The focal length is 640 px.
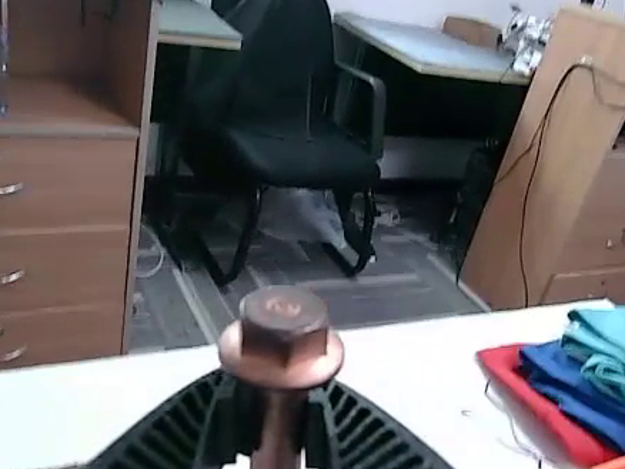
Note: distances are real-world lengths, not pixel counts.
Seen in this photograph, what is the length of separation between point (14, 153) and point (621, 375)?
3.101 feet

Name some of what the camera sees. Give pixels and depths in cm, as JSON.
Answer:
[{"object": "copper bolt", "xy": [281, 338], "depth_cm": 11.2}]

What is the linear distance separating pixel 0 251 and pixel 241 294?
2.280 ft

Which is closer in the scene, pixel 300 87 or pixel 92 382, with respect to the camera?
pixel 92 382

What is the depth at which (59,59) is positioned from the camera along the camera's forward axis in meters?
1.254

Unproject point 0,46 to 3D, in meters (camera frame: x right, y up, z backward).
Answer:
(-0.478, 0.288, -1.007)

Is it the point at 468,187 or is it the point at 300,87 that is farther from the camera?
the point at 468,187

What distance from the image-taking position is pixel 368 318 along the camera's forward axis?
1.715 m

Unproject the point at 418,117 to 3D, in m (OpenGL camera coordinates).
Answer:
(0.393, 0.431, -2.417)

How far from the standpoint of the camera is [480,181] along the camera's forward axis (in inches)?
87.45

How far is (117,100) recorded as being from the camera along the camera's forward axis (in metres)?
1.211

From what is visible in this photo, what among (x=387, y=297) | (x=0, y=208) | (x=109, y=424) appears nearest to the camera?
(x=109, y=424)

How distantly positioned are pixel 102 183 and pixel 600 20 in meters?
1.268

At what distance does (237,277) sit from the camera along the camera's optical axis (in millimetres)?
1774

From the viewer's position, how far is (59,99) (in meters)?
1.181

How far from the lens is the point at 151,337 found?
4.891 ft

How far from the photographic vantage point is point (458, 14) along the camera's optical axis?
235.5 centimetres

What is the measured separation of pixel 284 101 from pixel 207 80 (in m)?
0.252
